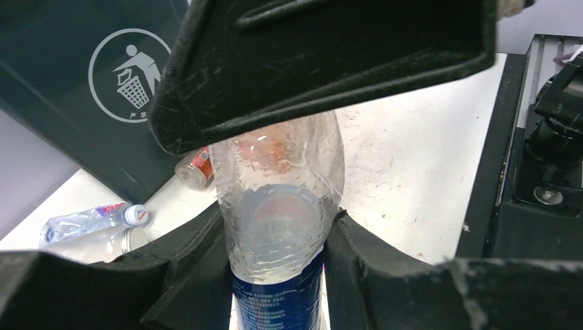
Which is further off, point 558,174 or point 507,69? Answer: Point 507,69
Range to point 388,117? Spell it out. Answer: Fifty-four centimetres
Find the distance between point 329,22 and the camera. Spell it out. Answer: Seven centimetres
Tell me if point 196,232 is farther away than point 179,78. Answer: Yes
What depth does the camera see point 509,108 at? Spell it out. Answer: Forty-nine centimetres
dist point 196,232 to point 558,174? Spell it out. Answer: Forty-nine centimetres
